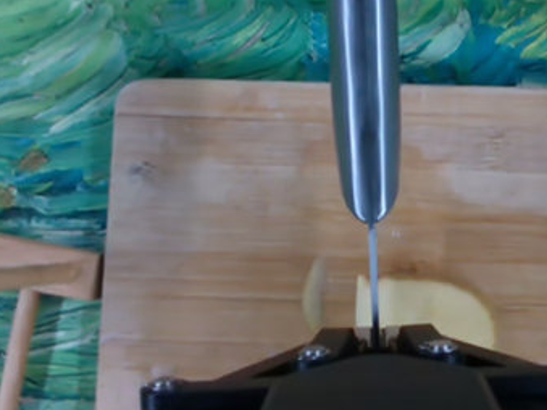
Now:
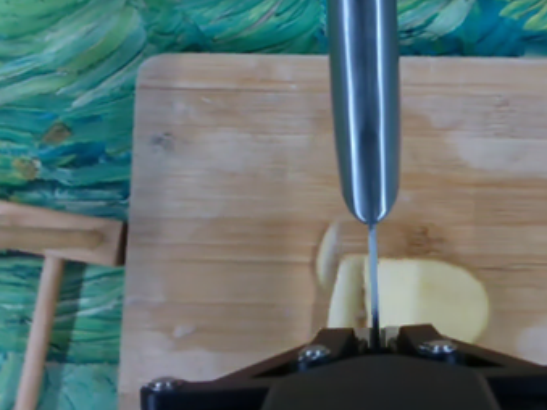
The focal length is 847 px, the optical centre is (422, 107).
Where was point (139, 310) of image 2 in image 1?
[116, 348]
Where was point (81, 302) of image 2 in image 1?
[57, 336]
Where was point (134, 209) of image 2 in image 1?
[111, 241]
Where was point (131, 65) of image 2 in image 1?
[111, 90]
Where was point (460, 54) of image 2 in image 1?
[454, 81]
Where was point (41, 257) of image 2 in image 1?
[15, 290]
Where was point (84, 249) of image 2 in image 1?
[60, 282]
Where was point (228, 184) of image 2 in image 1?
[210, 217]
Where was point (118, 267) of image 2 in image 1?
[95, 300]
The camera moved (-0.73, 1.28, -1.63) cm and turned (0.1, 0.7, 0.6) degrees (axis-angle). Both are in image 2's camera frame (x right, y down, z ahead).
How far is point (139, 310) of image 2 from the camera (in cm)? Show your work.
Match in image 1: (116, 348)
Lens distortion: too large to triangulate
Depth by eye ≈ 33.7 cm
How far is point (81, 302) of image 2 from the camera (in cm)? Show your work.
Match in image 1: (57, 336)
Lens distortion: too large to triangulate
Depth by eye ≈ 34.8 cm
